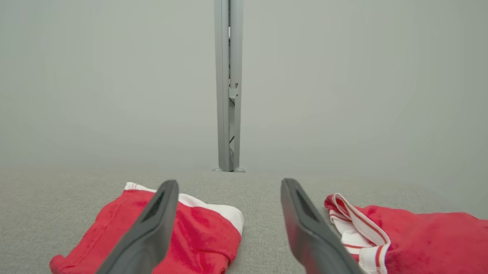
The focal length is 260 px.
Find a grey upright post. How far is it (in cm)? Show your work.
Pixel: (226, 62)
Edge pixels: (215, 65), (242, 65)
Apparent size = 242 - 215 = 27 px
Actual size ≈ 7.2 cm
Distance from the camera = focal length × actual size / apparent size = 260 × 7.2 / 27 = 69.3 cm
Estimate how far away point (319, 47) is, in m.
0.653
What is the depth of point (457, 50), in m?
0.609
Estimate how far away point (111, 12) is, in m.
0.674
